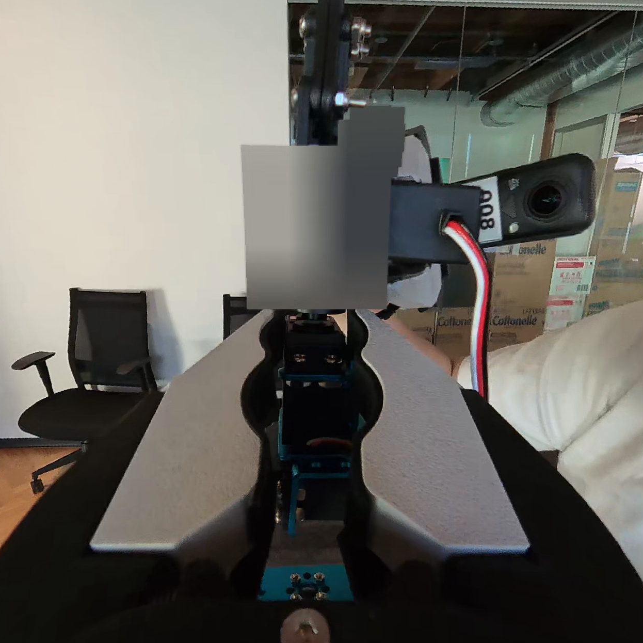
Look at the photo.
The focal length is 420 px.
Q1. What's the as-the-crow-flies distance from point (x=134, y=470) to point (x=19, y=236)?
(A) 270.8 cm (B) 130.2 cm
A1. (A) 270.8 cm

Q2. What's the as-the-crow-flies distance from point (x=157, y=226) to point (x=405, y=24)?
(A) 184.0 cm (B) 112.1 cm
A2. (A) 184.0 cm

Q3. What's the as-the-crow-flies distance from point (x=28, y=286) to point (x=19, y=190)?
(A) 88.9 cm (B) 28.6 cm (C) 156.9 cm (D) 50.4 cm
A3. (D) 50.4 cm

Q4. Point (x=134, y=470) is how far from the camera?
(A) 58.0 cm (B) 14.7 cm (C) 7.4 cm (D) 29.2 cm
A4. (C) 7.4 cm

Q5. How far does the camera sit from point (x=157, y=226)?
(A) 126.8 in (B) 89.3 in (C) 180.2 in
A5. (B) 89.3 in

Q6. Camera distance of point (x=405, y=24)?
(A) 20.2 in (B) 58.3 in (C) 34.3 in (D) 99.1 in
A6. (D) 99.1 in

